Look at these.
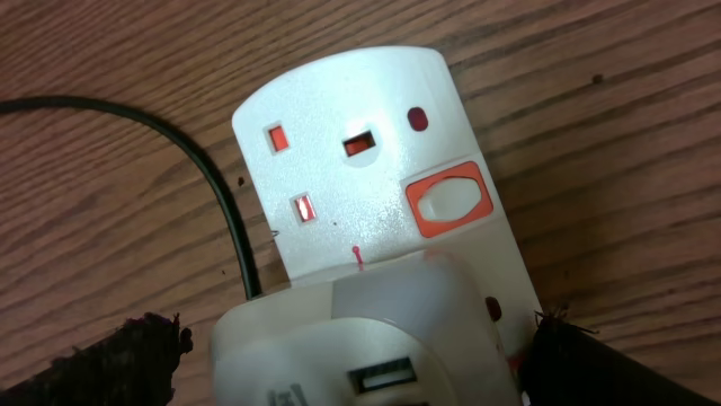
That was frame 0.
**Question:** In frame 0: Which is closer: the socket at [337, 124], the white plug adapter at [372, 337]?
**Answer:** The white plug adapter

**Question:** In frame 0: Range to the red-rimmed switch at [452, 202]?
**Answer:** 9.9 cm

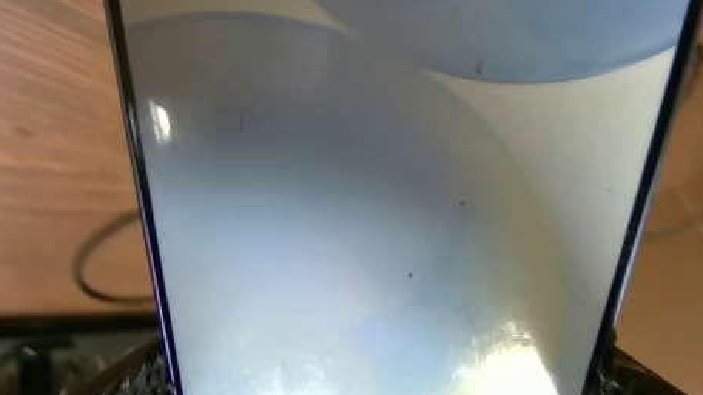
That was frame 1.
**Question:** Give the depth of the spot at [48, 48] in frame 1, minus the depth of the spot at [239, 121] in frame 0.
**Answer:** 8.7 cm

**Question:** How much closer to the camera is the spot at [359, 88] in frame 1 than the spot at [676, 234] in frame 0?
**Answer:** 4.2 cm

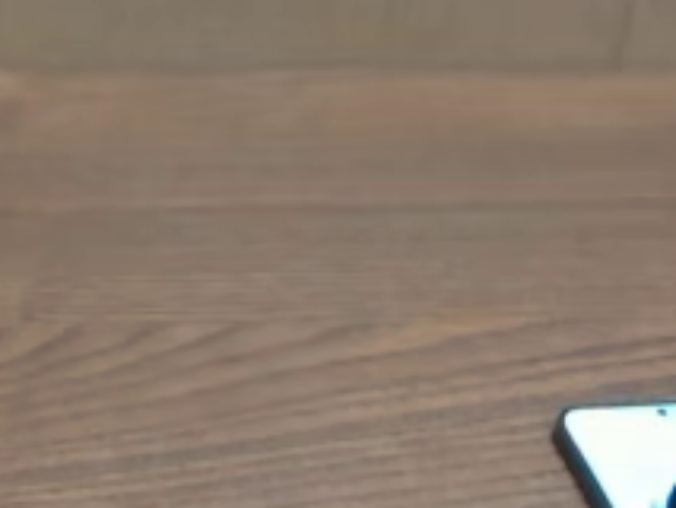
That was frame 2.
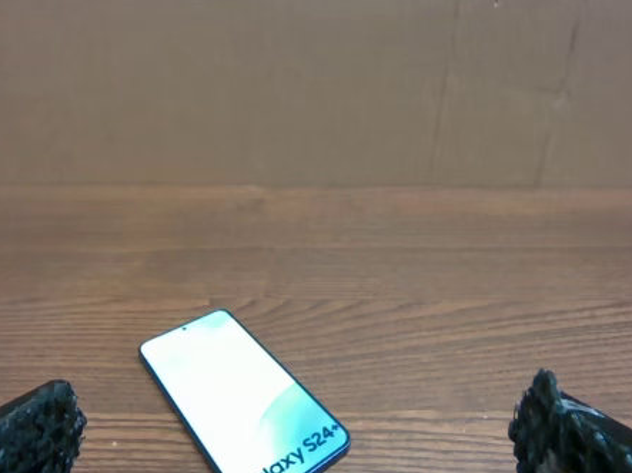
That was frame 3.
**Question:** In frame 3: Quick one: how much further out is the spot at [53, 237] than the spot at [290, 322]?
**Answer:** 11.5 cm

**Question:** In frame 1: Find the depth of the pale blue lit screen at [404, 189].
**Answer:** 6.9 cm

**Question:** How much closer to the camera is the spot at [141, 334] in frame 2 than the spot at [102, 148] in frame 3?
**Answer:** 20.2 cm

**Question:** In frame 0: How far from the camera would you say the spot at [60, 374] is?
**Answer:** 6.1 cm

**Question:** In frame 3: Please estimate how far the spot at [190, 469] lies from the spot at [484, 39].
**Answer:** 53.2 cm

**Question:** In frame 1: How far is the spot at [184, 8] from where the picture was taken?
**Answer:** 6.3 cm

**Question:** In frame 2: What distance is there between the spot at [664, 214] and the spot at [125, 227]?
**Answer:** 25.2 cm

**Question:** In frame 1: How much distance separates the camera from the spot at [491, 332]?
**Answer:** 7.7 cm

